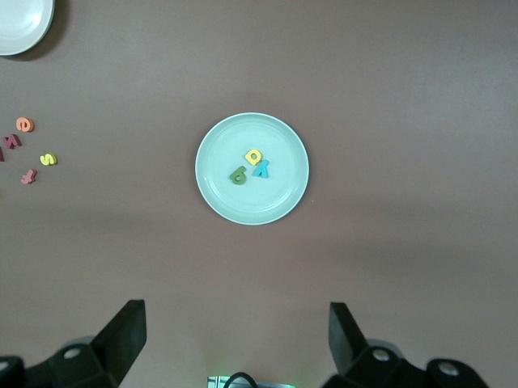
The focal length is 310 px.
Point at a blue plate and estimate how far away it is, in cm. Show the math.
Position in the image: (257, 201)
Opposite edges: (195, 168), (308, 168)
Size in the image = 308 - 195 = 113 px
True size ≈ 19.8 cm
Depth = focal length · true size / size in the image = 310 · 19.8 / 113 = 54.3 cm
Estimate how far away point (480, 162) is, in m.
0.549
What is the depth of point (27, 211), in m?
0.615
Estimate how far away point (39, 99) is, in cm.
56.1
